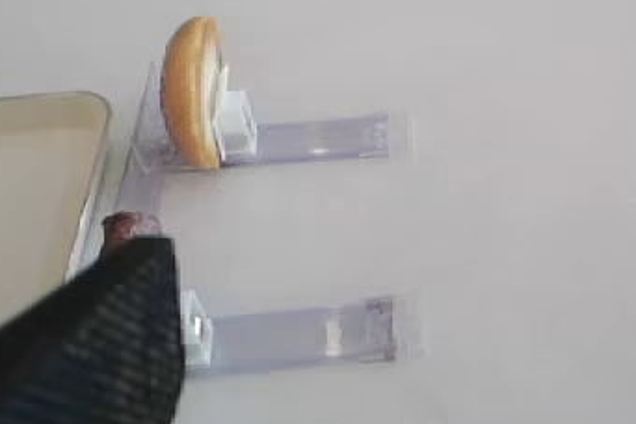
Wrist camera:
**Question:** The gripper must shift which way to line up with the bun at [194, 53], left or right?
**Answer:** left

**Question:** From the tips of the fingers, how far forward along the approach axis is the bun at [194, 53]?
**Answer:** 16.1 inches

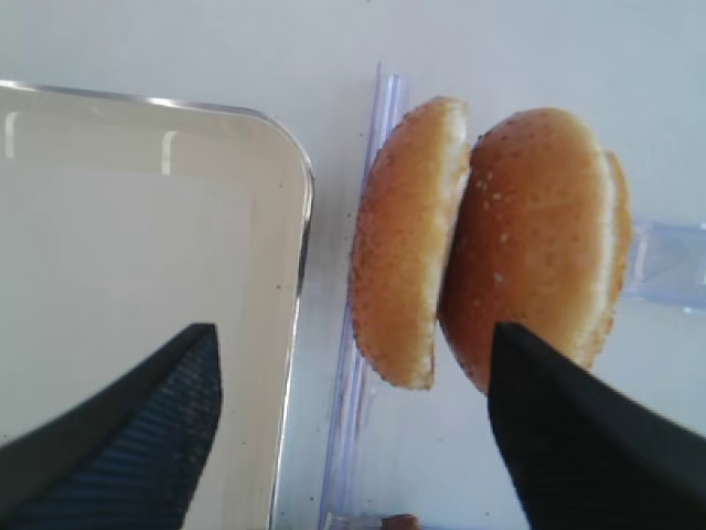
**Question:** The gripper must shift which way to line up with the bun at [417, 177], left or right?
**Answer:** right

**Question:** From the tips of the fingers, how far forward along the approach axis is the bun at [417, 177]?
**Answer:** 1.1 inches

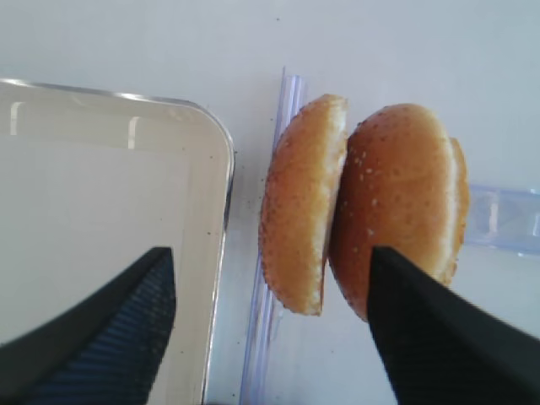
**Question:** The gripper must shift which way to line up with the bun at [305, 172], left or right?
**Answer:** right

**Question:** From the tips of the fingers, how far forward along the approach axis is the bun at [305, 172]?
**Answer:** 0.9 inches

